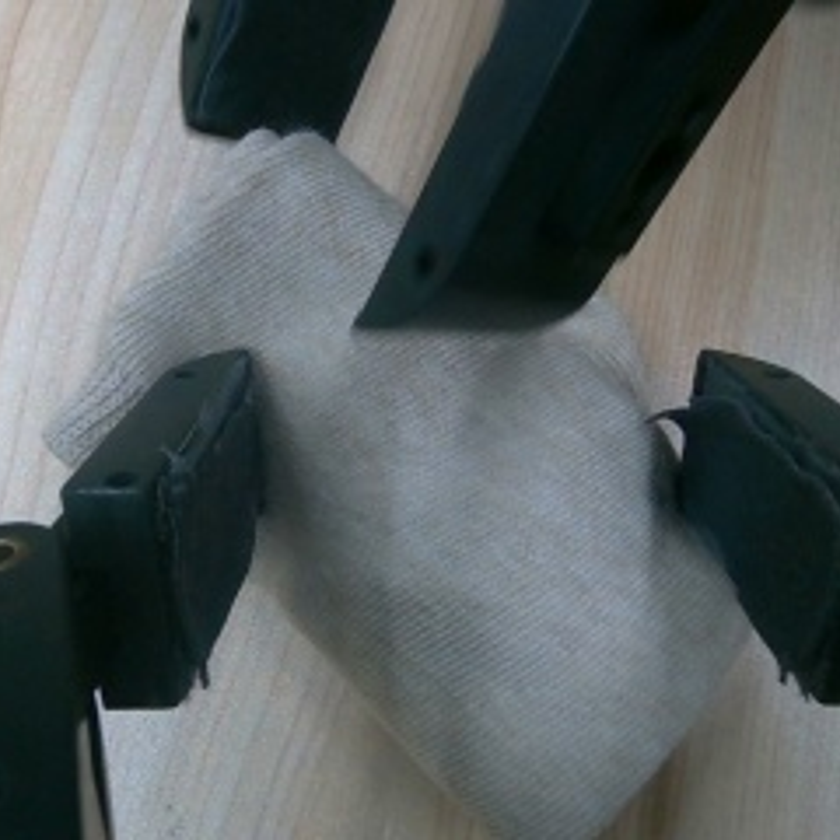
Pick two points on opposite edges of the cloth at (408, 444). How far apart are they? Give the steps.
Real size ≈ 7.9 cm
Edges: (171, 240), (704, 699)
Size in pixels = sqrt((704 - 171)^2 + (699 - 240)^2) = 703 px
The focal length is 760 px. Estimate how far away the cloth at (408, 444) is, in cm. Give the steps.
Depth = focal length * real size / size in pixels = 760 * 7.9 / 703 = 8.5 cm
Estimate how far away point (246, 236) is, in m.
0.085
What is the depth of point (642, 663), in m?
0.083
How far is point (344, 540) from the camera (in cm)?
8.6
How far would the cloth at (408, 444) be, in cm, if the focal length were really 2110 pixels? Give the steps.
Depth = focal length * real size / size in pixels = 2110 * 7.9 / 703 = 23.7 cm
